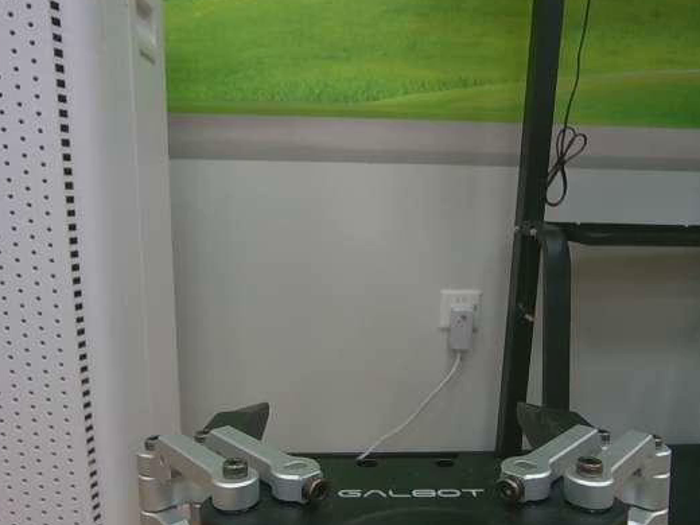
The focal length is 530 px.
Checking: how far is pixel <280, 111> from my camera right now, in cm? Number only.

103.1

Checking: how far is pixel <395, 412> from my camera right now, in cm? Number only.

113.8

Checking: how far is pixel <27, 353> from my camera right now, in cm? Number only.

55.5

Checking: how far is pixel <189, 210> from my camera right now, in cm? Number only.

105.5

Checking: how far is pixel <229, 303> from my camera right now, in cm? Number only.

108.9

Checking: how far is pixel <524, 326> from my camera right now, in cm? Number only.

96.4

